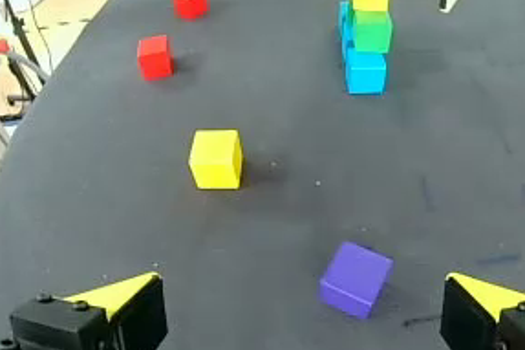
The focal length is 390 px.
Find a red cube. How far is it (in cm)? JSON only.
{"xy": [189, 0], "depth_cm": 41.6}
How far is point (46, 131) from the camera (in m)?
0.313
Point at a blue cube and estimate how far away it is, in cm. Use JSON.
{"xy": [364, 66], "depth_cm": 31.9}
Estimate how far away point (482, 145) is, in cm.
29.3
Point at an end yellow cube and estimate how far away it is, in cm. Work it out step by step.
Pixel: (218, 158)
Edges: (215, 131), (215, 187)
Apparent size = 187 − 131 = 56 px
Real size ≈ 3.9 cm
Depth = focal length × real size / apparent size = 390 × 3.9 / 56 = 27.2 cm
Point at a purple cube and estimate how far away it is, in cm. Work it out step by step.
Pixel: (355, 275)
Edges: (330, 267), (380, 291)
Apparent size = √((380 − 330)² + (291 − 267)²) = 55 px
Real size ≈ 2.9 cm
Depth = focal length × real size / apparent size = 390 × 2.9 / 55 = 20.6 cm
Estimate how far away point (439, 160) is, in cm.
28.4
